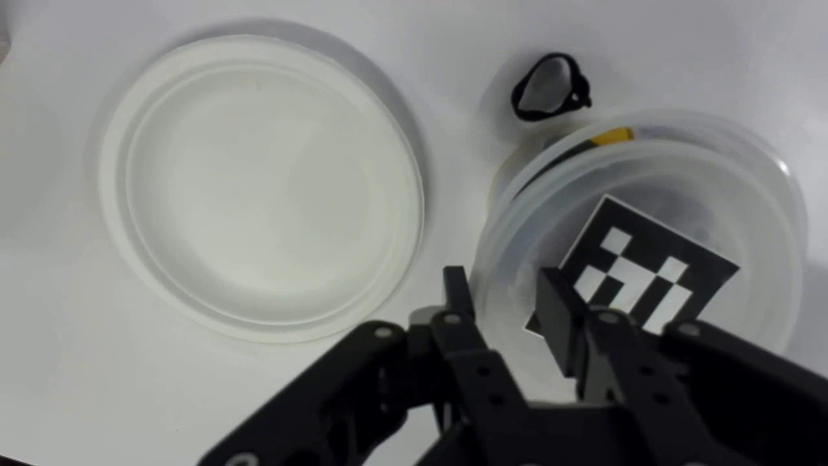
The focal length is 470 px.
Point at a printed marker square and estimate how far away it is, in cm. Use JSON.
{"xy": [631, 278], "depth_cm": 17.0}
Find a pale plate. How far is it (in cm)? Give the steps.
Location: (259, 188)
Endpoints: (105, 125), (415, 254)
Apparent size = √((415 - 105)² + (254 - 125)²) = 336 px
Physical size ≈ 14.8 cm
Distance from the camera = focal length · physical size / apparent size = 470 · 14.8 / 336 = 20.7 cm
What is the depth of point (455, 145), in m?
0.225
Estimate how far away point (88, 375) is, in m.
0.275
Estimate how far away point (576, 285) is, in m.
0.172
